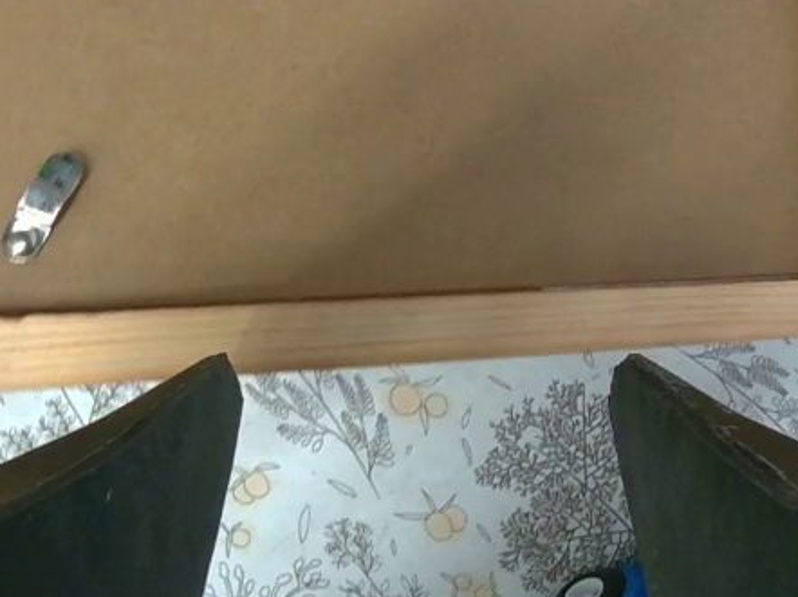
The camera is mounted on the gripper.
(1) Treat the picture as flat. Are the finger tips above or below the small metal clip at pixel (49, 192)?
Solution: In the picture, the finger tips are below the small metal clip at pixel (49, 192).
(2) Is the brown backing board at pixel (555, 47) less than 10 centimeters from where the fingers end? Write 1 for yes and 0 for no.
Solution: 1
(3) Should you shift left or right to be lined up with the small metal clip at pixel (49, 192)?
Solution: left
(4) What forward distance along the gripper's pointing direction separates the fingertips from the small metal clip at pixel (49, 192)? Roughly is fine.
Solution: 0.03 meters in the pointing direction.
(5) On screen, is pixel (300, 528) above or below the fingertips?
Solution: In the 2D image, pixel (300, 528) is below the fingertips.
